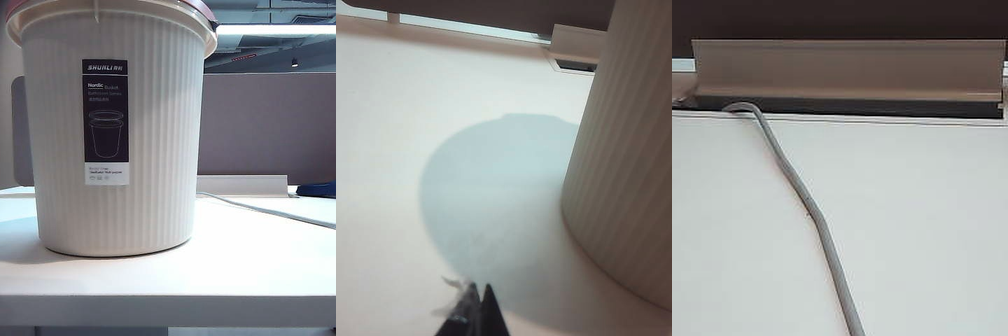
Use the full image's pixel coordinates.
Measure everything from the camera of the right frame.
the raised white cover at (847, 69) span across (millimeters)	64
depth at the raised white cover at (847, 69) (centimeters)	68.7
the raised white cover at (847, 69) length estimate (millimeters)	371
